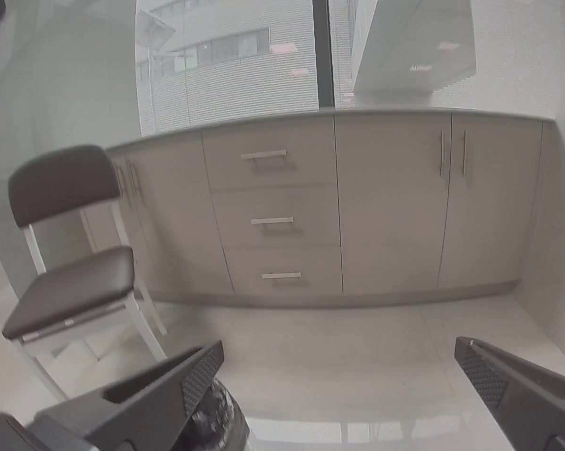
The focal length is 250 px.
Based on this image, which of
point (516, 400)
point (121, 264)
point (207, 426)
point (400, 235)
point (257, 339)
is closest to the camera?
point (516, 400)

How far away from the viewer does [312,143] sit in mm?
734

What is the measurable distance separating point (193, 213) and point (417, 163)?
810 mm

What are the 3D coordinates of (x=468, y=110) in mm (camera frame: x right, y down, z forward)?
(558, -364, 573)

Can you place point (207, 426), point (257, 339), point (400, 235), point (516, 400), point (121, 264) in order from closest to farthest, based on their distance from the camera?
point (516, 400) < point (207, 426) < point (121, 264) < point (400, 235) < point (257, 339)

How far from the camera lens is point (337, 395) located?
0.635m

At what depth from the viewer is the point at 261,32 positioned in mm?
1074

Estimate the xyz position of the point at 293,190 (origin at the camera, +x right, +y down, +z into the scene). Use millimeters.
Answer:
(34, -113, 806)

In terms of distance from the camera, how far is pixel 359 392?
0.625 meters

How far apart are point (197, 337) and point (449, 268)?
1.040 meters

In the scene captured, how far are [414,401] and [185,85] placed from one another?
70.24 inches

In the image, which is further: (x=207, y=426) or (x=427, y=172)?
(x=427, y=172)

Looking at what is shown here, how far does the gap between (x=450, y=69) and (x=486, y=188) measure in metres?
0.690

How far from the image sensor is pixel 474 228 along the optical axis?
0.700 meters

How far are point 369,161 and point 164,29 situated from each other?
148.9 cm

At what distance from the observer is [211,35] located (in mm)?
1145

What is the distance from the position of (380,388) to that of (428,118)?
841mm

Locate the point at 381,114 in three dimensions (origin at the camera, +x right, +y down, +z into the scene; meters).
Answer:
(0.285, -0.333, 0.650)

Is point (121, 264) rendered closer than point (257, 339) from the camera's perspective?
Yes

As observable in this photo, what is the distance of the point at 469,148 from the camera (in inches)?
24.06

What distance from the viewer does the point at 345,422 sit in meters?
0.547

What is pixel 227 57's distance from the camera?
117.4 centimetres

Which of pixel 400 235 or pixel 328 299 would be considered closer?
pixel 400 235
